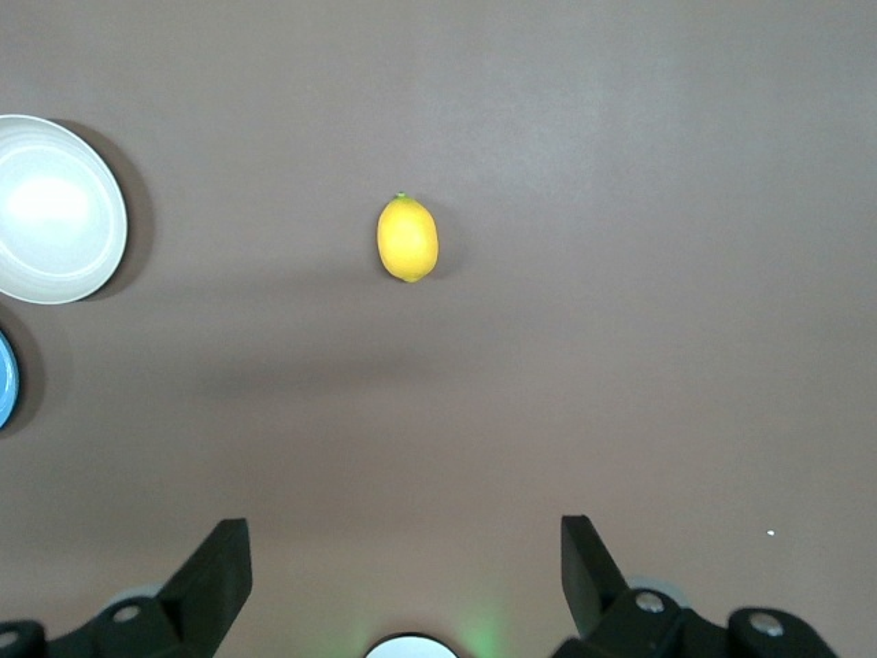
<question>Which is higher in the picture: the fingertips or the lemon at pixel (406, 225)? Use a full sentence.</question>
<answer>In the picture, the lemon at pixel (406, 225) appears higher than the fingertips.</answer>
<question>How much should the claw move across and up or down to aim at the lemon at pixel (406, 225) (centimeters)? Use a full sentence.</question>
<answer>In the wrist camera view, aligning the jaws with the lemon at pixel (406, 225) takes a move of 2.1 cm to the left and 12.2 cm up.</answer>
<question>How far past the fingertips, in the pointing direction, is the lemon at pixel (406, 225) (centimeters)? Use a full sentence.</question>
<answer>Along the gripper's pointing direction, the lemon at pixel (406, 225) lies ahead of the fingertips by 38.1 cm.</answer>
